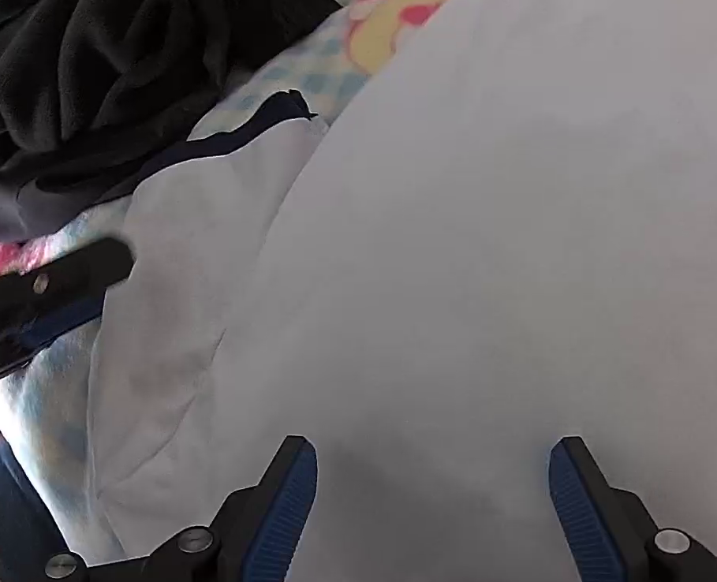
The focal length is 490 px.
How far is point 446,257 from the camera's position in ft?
0.489

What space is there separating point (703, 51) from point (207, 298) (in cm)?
23.5

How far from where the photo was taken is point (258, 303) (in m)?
0.165

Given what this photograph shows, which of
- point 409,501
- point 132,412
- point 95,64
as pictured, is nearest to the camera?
point 409,501

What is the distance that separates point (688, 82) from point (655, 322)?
11.6cm

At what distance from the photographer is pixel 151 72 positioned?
24.1 centimetres

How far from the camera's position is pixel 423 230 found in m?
0.156

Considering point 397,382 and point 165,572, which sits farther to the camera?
point 397,382

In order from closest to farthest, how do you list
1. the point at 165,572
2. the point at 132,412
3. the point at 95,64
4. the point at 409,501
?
1. the point at 165,572
2. the point at 409,501
3. the point at 132,412
4. the point at 95,64

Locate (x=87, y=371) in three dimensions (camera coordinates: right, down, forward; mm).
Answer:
(-126, 34, 196)

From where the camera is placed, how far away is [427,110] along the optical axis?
184 mm

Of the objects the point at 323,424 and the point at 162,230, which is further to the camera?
the point at 162,230

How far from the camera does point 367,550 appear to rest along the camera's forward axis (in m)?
0.123

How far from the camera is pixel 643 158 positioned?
14.5cm

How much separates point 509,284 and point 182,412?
11.6 cm

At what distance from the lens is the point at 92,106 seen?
241mm

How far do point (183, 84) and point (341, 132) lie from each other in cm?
13.5

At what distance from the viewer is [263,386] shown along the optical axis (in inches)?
5.92

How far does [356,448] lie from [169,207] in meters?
0.130

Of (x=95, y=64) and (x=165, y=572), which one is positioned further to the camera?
(x=95, y=64)

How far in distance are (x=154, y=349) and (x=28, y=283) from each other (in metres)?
0.054

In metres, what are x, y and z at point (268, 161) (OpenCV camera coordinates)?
(-0.038, -0.054, 0.196)

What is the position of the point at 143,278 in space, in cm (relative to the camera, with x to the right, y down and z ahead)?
(-8.6, -0.6, 18.1)
